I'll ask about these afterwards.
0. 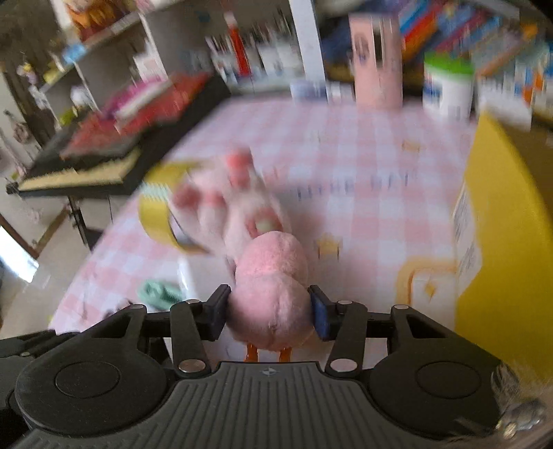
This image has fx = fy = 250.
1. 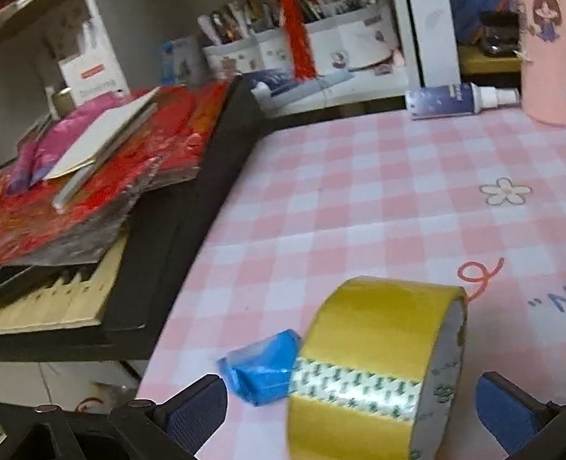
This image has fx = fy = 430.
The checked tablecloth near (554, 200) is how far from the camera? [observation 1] 27.4 cm
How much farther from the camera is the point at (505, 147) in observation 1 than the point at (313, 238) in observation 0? 10.6 cm
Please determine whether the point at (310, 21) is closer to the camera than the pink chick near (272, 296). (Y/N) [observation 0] N
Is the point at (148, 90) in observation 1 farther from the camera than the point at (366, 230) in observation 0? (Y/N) Y
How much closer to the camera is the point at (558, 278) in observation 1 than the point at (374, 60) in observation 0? 9.2 cm
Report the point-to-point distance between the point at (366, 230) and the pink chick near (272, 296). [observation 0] 15.8 cm
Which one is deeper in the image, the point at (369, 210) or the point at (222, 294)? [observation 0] the point at (369, 210)
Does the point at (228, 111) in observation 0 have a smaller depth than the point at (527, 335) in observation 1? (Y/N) N
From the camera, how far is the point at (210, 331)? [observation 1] 27.9 cm
